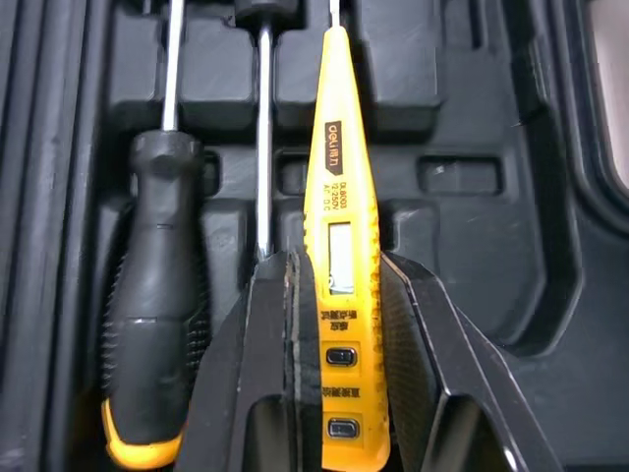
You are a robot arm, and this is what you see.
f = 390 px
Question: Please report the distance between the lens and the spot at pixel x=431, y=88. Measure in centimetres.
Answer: 11.2 cm

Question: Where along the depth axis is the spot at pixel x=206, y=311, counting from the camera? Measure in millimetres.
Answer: 98 mm

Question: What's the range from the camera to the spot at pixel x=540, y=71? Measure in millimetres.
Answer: 117 mm

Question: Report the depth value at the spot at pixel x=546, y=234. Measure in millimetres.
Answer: 115 mm

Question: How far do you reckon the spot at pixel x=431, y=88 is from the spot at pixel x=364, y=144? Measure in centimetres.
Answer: 3.2 cm

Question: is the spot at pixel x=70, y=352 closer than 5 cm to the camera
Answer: No

